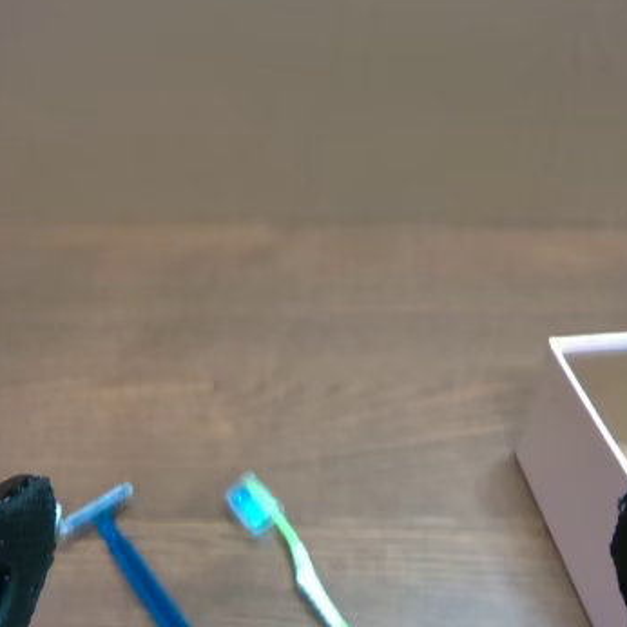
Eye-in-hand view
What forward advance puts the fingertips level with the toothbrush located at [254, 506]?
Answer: 7.7 in in the pointing direction.
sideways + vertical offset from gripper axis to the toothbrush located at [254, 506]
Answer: The gripper should go 1.8 in left and 7.7 in down.
